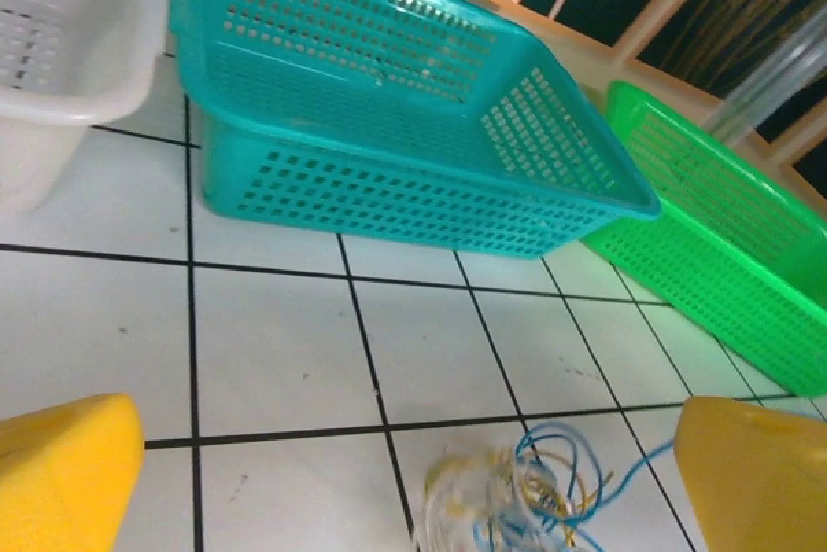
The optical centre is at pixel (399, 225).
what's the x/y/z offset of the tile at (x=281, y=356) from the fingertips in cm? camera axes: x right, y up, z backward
(-6.5, -3.6, -19.8)

